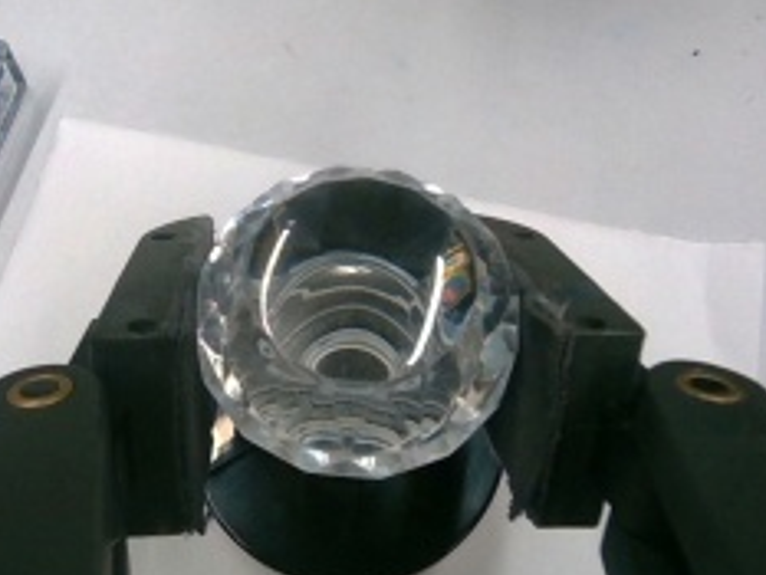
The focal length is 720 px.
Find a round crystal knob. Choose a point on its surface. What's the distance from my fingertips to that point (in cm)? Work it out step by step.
Where the fingertips would meet: at (331, 294), depth ≈ 10.8 cm
Round crystal knob: at (353, 284), depth ≈ 9.5 cm
Ahead = object depth - fingertip depth = 9.5 - 10.8 = -1.3 cm
Right of the fingertips ≈ 0.2 cm
Down from the fingertips ≈ -0.1 cm
Straight-line distance = √(ahead² + right² + down²) = √((-1.3)² + 0.2² + (-0.1)²) = 1.3 cm
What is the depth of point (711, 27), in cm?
16.6
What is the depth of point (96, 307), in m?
0.144
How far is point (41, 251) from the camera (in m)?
0.149
